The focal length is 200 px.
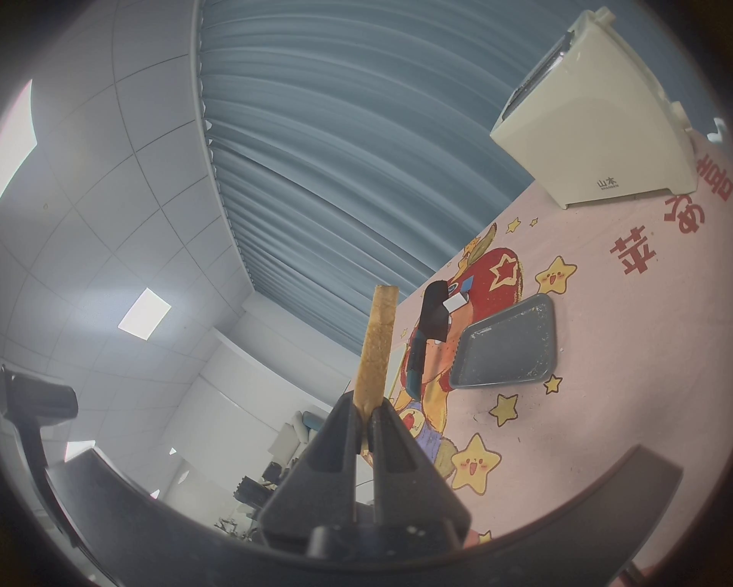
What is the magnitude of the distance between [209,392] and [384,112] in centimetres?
489.9

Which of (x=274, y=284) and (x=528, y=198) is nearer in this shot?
(x=528, y=198)

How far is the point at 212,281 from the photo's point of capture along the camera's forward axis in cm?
251.0

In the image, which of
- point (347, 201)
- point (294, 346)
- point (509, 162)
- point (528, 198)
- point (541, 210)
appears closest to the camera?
point (541, 210)

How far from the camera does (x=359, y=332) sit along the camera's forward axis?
293.3 centimetres

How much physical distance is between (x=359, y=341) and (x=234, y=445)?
3.31m

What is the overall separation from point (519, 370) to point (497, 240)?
311mm

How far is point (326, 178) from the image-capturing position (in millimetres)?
1152

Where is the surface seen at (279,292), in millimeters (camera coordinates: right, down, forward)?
(-1496, -7, 3254)

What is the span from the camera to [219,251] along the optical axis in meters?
2.35

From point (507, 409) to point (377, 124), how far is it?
1.10 meters

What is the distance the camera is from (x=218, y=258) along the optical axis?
2.39m

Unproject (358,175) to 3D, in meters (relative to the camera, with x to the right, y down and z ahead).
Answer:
(-0.047, -0.685, 1.053)

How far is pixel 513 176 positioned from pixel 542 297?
2.715 feet

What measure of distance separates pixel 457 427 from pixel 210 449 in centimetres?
495.8

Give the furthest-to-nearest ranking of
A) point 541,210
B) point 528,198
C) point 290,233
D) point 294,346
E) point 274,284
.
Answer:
1. point 294,346
2. point 274,284
3. point 290,233
4. point 528,198
5. point 541,210

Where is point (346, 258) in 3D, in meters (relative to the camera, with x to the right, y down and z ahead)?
(-0.167, -0.297, 1.676)

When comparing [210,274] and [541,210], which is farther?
[210,274]

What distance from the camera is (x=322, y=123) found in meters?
0.85

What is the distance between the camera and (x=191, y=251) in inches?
72.93

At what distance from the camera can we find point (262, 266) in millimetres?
2750

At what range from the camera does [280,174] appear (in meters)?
1.21

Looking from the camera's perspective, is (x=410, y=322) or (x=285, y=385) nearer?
(x=410, y=322)
